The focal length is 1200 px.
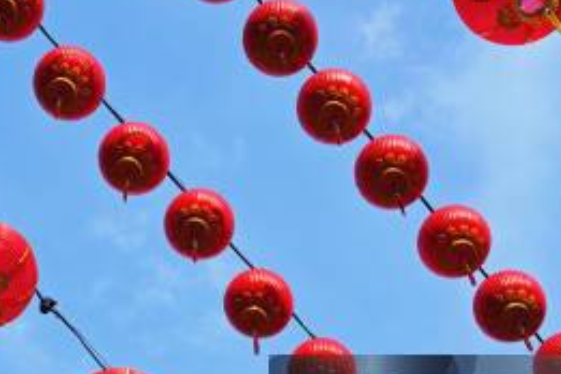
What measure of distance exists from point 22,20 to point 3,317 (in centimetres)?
190

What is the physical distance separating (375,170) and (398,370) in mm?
1329

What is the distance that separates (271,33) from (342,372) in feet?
7.10

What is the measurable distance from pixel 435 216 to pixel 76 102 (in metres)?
2.34

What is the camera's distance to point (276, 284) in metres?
7.63

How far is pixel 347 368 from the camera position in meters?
7.64

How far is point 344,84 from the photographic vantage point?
7.60 metres

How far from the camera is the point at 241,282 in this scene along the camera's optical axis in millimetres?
7596

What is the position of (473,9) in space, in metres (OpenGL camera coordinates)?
(0.97, 0.89, -6.29)

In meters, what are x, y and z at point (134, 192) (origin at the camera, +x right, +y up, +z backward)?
(-0.92, -0.03, -7.54)

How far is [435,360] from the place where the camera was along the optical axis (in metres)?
7.91

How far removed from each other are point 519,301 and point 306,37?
2.04 metres

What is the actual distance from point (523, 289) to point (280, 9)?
7.30 feet

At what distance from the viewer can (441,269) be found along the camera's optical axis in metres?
7.50

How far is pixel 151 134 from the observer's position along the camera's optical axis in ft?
25.0

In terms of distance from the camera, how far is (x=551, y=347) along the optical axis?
7.30 meters

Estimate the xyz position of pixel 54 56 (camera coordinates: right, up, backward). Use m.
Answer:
(-1.41, 0.82, -7.47)

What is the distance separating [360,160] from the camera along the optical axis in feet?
25.2
